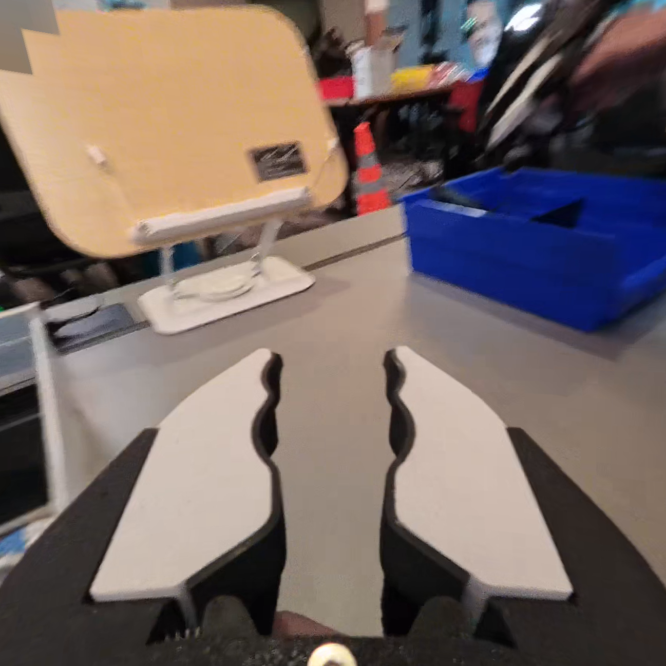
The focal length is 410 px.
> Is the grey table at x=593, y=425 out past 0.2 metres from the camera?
yes
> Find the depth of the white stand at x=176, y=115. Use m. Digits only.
0.490
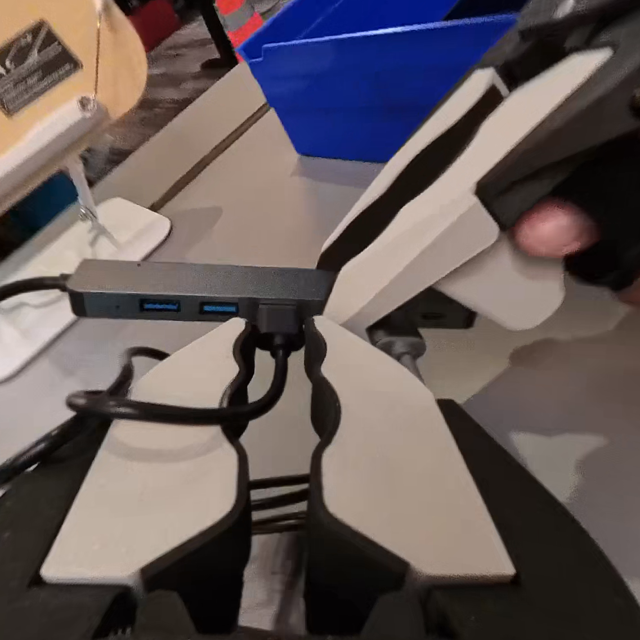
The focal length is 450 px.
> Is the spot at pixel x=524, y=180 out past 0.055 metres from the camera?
yes
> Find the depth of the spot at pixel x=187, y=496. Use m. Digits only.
0.070
